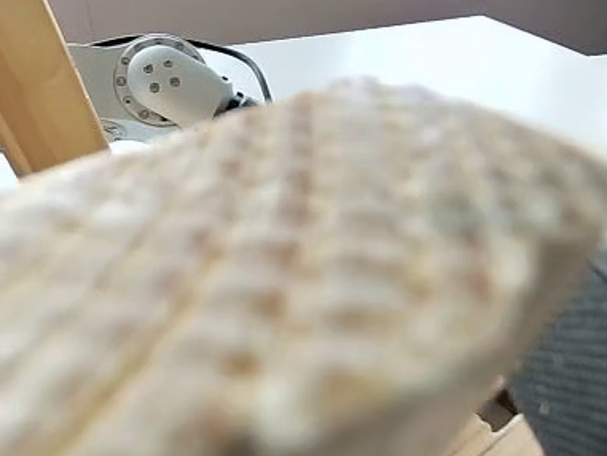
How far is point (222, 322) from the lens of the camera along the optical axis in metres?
0.061

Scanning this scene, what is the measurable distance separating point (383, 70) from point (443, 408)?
65.0cm

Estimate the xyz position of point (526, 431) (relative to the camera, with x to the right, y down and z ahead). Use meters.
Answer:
(0.097, 0.090, 0.239)

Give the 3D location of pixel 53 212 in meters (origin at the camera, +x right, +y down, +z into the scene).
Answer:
(-0.039, -0.002, 0.071)

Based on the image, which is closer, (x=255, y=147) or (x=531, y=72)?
(x=255, y=147)

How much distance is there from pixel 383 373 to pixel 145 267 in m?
0.034

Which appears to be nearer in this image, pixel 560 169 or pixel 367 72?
pixel 560 169

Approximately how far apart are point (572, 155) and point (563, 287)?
33 mm

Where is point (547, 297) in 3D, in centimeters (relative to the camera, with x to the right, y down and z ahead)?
(3.4, 0.9, 7.5)

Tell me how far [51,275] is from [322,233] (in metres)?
0.039

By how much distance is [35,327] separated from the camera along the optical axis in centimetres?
5.8

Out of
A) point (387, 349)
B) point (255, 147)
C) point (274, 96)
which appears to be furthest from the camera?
point (274, 96)

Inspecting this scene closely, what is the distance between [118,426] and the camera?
2.07 inches

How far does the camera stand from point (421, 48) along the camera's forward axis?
0.739 meters

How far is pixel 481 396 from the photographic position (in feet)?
0.256

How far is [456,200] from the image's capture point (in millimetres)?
81

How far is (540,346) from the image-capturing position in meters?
0.075

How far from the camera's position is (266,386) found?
5.8 cm

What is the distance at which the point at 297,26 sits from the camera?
1.361 meters

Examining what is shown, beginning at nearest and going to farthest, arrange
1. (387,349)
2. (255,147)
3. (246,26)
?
(387,349), (255,147), (246,26)

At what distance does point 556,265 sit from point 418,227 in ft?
0.064

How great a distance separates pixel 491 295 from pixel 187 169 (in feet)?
0.165

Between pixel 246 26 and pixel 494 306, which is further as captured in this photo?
pixel 246 26
